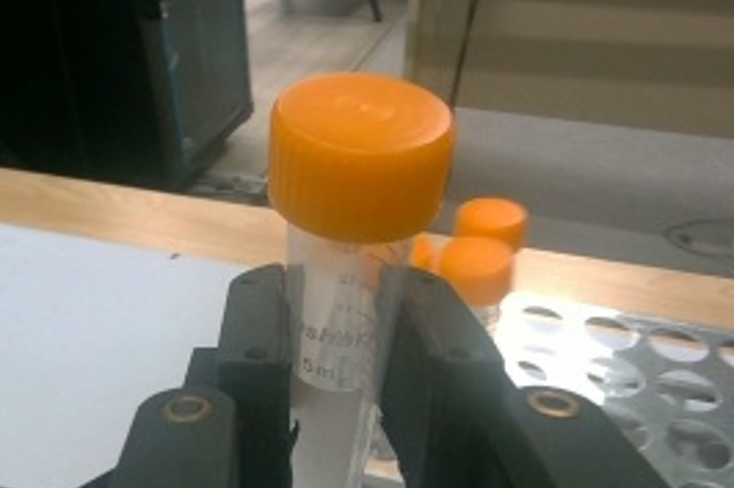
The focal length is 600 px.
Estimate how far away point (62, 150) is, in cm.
143.1
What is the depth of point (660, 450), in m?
0.182
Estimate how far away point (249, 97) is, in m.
2.019
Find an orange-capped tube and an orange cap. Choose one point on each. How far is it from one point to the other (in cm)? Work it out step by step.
Orange-capped tube: pixel (489, 219), depth ≈ 18.2 cm
Orange cap: pixel (362, 128), depth ≈ 6.5 cm
Difference across the image ≈ 5.4 cm
Depth difference = 18.2 - 6.5 = 11.7 cm
Total distance = sqrt(difference across the image^2 + depth difference^2) = sqrt(5.4^2 + 11.7^2) = 12.9 cm
